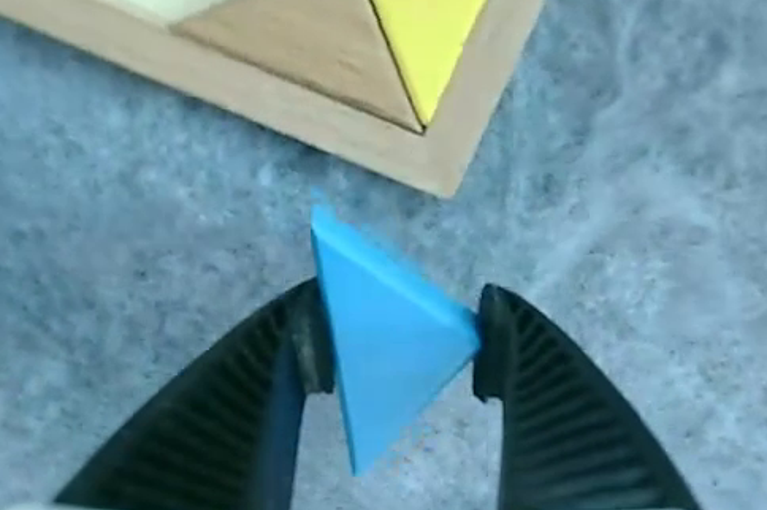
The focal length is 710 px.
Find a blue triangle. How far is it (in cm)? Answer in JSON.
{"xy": [406, 338], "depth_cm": 11.7}
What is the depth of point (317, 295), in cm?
11.9
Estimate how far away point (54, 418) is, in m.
0.156
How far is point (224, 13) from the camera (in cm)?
12.3
